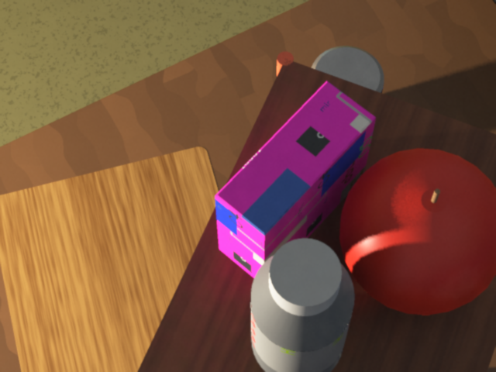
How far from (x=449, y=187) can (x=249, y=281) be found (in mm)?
118

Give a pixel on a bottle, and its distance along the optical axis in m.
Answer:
(301, 308), 0.464 m

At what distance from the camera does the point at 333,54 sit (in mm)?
1002

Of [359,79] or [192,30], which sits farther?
[192,30]

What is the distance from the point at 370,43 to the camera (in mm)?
1149

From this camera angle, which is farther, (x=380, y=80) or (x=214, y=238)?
(x=380, y=80)

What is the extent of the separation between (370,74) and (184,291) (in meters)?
0.475

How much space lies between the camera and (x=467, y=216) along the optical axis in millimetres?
504

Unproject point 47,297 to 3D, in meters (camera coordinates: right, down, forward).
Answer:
(-0.185, 0.103, 1.037)

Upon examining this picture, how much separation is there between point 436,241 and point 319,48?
667 millimetres

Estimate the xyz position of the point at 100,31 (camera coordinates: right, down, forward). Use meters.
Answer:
(-0.284, -0.297, 2.165)

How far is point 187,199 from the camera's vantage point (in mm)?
1077

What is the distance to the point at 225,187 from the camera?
0.513 meters

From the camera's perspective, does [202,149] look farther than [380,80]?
Yes

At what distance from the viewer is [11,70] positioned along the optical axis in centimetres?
213.0

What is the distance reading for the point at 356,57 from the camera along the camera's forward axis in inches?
39.38

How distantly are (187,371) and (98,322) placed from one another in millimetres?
492

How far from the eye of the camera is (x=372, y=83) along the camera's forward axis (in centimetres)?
98.9
